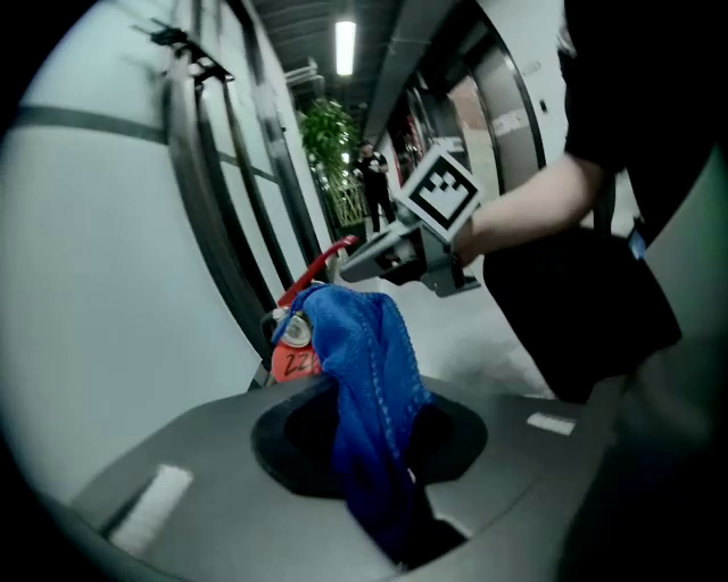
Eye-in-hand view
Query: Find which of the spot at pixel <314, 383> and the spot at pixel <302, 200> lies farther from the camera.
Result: the spot at pixel <302, 200>
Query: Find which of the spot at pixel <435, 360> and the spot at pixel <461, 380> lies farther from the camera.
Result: the spot at pixel <435, 360>
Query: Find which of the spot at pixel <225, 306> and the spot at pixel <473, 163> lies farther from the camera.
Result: the spot at pixel <473, 163>
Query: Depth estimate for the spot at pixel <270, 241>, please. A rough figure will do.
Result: approximately 20 inches
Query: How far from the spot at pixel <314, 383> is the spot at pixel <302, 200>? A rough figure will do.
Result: approximately 52 inches
